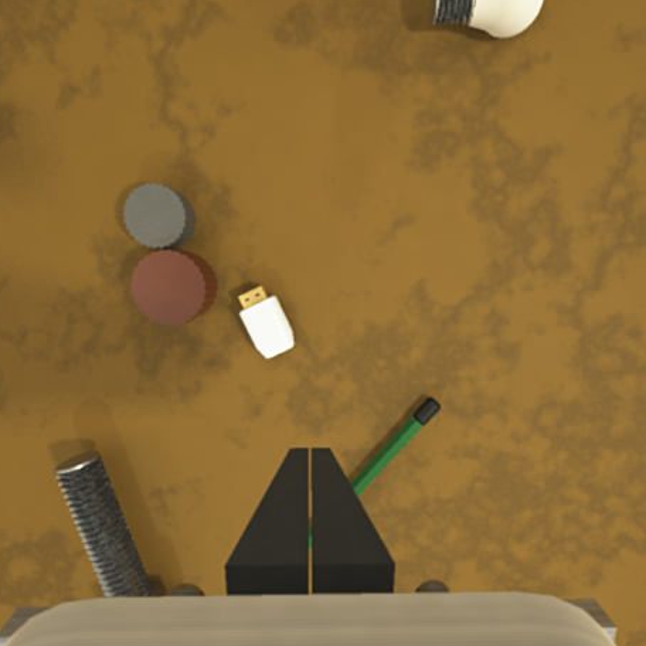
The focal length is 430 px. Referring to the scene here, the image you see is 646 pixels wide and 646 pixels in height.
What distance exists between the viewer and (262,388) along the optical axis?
20.3 cm

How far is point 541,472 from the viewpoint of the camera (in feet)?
0.681

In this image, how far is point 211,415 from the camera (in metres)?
0.205

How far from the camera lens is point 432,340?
0.653ft

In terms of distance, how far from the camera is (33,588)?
0.721ft

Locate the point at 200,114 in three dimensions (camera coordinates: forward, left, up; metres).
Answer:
(0.187, 0.052, 0.087)

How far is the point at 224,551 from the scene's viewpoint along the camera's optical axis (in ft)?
0.707

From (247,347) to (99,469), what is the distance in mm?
87

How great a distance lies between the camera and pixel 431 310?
0.647 ft

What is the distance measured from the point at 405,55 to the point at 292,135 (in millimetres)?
55

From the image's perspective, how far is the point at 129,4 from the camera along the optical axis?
0.181m

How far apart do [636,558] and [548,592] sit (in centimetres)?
4.7

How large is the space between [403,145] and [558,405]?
0.139 meters

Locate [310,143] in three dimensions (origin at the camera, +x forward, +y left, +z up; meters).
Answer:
(0.188, 0.005, 0.075)
